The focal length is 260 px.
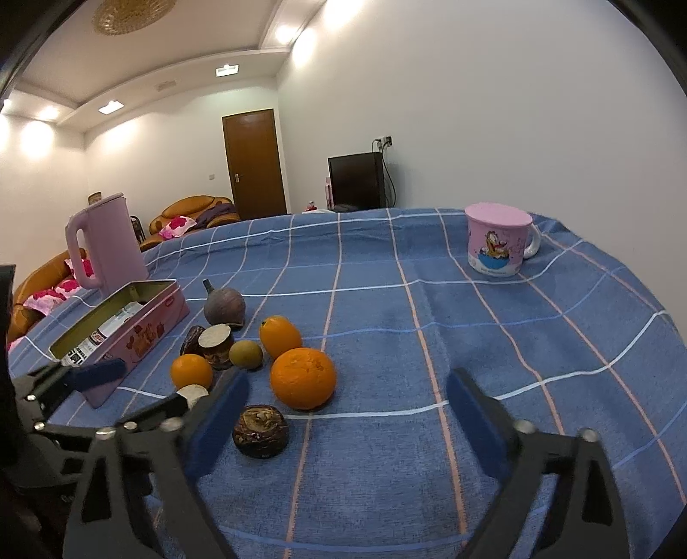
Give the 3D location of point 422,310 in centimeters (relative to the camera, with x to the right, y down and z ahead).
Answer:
(7.8, 1.5, 26.2)

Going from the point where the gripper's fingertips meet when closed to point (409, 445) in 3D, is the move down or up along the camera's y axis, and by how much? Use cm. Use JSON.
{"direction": "down", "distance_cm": 5.4}

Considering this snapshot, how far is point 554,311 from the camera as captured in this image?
23.1 centimetres

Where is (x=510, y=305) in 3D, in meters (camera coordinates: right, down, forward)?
(0.186, 0.011, 0.258)

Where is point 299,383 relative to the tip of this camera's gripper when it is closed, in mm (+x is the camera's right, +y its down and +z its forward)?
(-32, 20, 34)

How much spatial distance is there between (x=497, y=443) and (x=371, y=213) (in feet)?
1.433

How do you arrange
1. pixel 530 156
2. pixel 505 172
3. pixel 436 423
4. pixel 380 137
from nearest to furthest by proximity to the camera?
pixel 436 423 → pixel 530 156 → pixel 505 172 → pixel 380 137

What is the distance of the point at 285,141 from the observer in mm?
3608

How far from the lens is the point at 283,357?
0.591 ft

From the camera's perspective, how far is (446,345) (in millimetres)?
206

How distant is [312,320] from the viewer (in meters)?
0.276

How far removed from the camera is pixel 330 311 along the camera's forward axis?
286 millimetres

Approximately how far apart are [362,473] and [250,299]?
263 millimetres

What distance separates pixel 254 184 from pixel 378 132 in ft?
9.974

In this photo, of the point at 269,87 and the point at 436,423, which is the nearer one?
the point at 436,423

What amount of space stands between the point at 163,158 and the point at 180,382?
455.5 cm

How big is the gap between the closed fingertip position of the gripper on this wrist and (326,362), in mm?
52

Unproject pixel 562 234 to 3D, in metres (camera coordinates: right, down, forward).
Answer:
(0.347, -0.099, 0.310)

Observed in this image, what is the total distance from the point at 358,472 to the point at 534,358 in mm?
171

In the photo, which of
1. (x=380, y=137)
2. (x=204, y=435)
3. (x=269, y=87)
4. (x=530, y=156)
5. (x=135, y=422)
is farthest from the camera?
(x=269, y=87)

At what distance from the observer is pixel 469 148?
3.260ft

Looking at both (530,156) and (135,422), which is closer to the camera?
(135,422)

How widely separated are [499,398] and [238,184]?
454.2 cm

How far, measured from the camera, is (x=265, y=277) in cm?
39.2

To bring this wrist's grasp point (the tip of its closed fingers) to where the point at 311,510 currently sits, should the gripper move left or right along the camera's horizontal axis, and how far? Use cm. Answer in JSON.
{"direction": "left", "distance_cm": 2.0}

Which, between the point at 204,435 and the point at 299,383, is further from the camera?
the point at 299,383

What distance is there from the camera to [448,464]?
0.121 m
